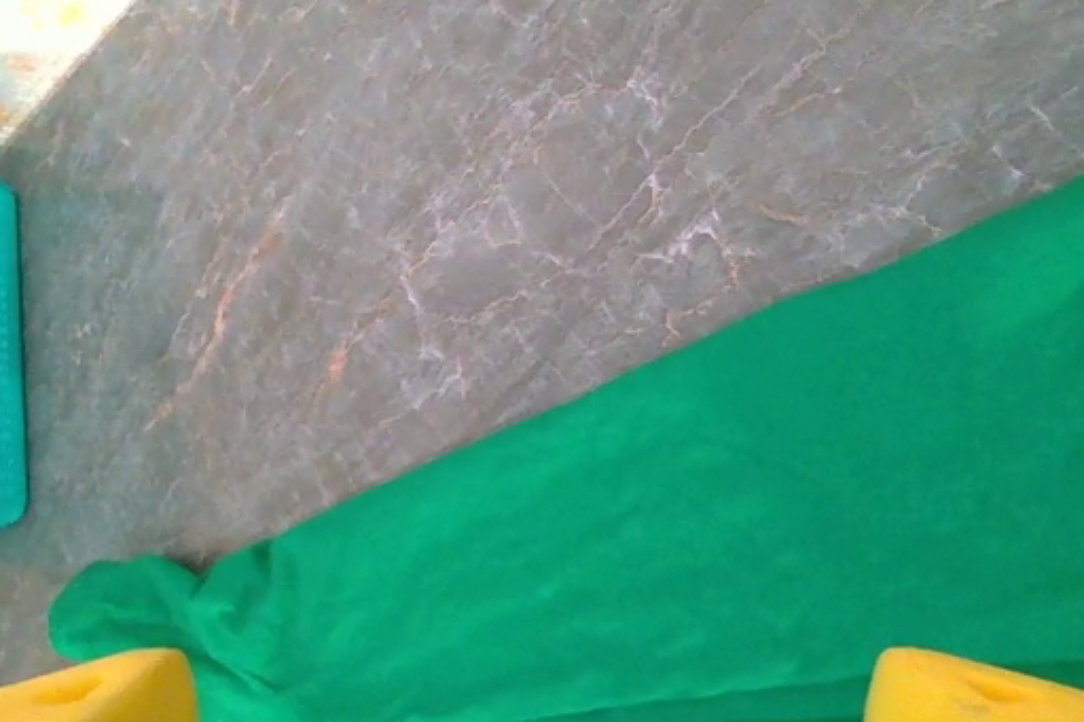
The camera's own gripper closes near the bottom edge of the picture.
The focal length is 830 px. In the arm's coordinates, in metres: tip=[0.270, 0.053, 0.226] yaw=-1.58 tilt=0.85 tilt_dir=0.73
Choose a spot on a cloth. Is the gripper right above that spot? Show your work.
Cloth: at (568, 657)
Spot straight below the gripper: (935, 560)
Offset right in the picture ≈ -0.137 m
Offset up in the picture ≈ -0.044 m
Picture right, in the arm's axes = (cos(yaw), sin(yaw)) = (cos(-1.58), sin(-1.58)) = (-0.009, -1.000)
Picture up, in the arm's axes = (-sin(yaw), cos(yaw)) = (1.000, -0.009)
Move = offset right × picture right + offset up × picture up = -0.137 × (-0.009, -1.000) + (-0.044) × (1.000, -0.009) = (-0.043, 0.137) m
Target = tip + move = (0.270, 0.053) + (-0.043, 0.137) = (0.227, 0.190) m
Distance to move = √((-0.043)² + 0.137²) = 0.144 m
Lined up (within 0.02 m)? 0.144 ≥ 0.02, so no
